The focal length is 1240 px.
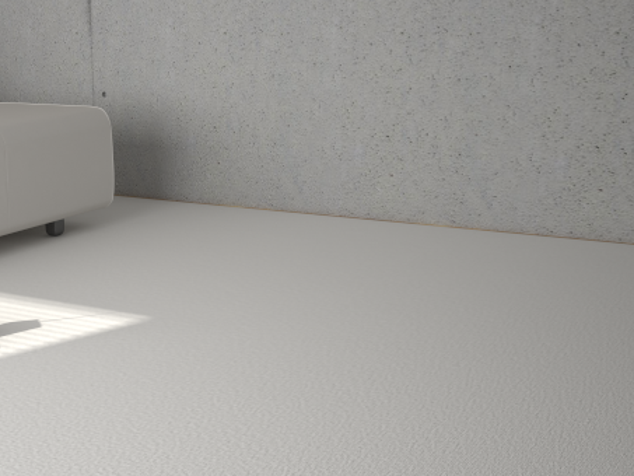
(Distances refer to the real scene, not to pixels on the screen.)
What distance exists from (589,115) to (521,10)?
488 mm

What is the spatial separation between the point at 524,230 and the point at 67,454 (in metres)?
2.75

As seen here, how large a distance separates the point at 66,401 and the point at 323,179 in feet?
8.34

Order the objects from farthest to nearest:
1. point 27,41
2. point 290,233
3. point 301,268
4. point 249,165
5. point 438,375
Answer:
1. point 27,41
2. point 249,165
3. point 290,233
4. point 301,268
5. point 438,375

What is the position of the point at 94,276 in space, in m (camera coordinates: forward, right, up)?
(4.44, -0.80, -0.14)

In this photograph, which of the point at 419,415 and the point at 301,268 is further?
the point at 301,268

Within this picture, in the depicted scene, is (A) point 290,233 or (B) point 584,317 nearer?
(B) point 584,317

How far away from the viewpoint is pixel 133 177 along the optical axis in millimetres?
6008

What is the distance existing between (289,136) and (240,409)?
8.52 feet

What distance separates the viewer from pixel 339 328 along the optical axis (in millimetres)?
3797

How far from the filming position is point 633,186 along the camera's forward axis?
4880mm

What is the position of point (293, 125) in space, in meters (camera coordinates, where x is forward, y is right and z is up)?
(5.53, -0.11, 0.50)

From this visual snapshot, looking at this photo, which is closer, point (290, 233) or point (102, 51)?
point (290, 233)

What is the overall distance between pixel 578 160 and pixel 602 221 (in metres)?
0.25

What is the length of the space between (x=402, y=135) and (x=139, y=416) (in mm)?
2531

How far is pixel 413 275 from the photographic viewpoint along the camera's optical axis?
4.44 m

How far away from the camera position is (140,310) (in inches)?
157

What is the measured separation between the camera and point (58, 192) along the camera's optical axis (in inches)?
195

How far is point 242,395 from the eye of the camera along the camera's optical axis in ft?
10.5

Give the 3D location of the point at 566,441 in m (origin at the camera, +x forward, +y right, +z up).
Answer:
(2.92, 0.55, -0.45)

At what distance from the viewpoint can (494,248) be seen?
15.9ft

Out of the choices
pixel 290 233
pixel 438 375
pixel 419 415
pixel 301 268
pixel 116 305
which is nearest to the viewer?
pixel 419 415

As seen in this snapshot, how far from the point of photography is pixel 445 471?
2744mm
